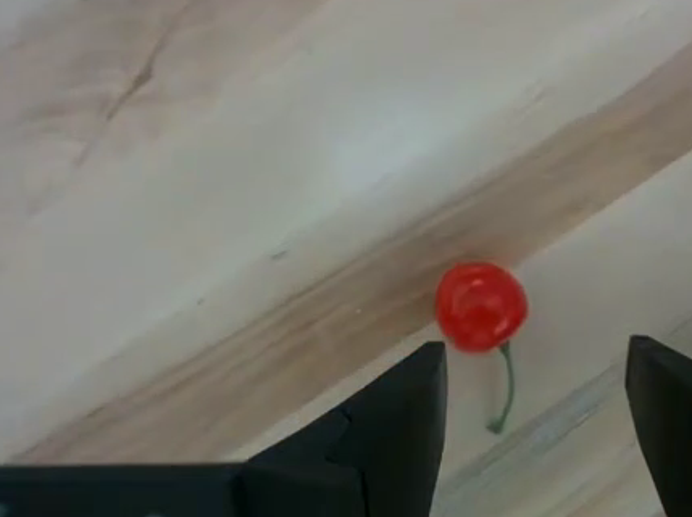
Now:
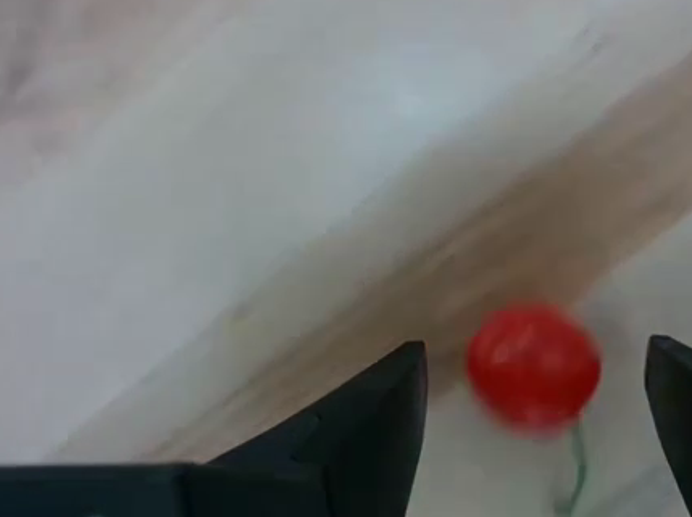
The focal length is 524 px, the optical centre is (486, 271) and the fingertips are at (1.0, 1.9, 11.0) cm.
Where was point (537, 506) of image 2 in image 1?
[476, 421]
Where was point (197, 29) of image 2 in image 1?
[273, 59]
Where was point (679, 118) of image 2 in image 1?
[592, 149]
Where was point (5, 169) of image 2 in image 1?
[122, 142]
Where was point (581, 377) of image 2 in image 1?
[514, 317]
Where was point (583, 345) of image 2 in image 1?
[517, 295]
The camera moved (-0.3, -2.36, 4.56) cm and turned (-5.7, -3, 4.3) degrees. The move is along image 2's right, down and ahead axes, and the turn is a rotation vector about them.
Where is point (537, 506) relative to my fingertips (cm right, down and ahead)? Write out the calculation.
Same point in image 1: (476, 421)
Lens distortion: small
Corrected for the turn = (476, 421) rotated by (5.7, 3, -4.3) degrees = (512, 365)
Parallax in y = 365 − 506 = -141 px
Pixels from centre = 365 − 271 = 94 px
Depth = (focal length × move down − pixels from centre × move ahead) / parallax = (524 × (-2.36) − 94 × 4.56) / (-141) = (-1236.64 − 428.64) / (-141) = -1665.28 / (-141) = 11.8 cm
Right of the camera = (x − centre x) × depth / focal length = (537 − 486) × 11.8 / 524 = 1.1 cm
Down from the camera = (y − centre y) × depth / focal length = (506 − 271) × 11.8 / 524 = 5.3 cm
Offset = (right, down, depth) − fingertips = (1.1, 5.3, 11.8) − (1.0, 1.9, 11.0) = (0.1, 3.4, 0.8) cm
Would the fingertips close on that exact spot? no
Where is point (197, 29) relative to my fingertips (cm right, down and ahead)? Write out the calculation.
Same point in image 1: (273, 59)
Lens distortion: small
Corrected for the turn = (273, 59) rotated by (5.7, 3, -4.3) degrees = (278, 17)
Parallax in x = 278 − 197 = 81 px
Pixels from centre = 278 − 486 = -208 px
Depth = (focal length × move right − pixels from centre × move ahead) / parallax = (524 × (-0.3) − (-208) × 4.56) / 81 = (-157.2 − (-948.48)) / 81 = 791.28 / 81 = 9.8 cm
Right of the camera = (x − centre x) × depth / focal length = (197 − 486) × 9.8 / 524 = -5.4 cm
Down from the camera = (y − centre y) × depth / focal length = (29 − 271) × 9.8 / 524 = -4.5 cm
Offset = (right, down, depth) − fingertips = (-5.4, -4.5, 9.8) − (1.0, 1.9, 11.0) = (-6.4, -6.4, -1.2) cm
Would the fingertips close on that exact spot? no
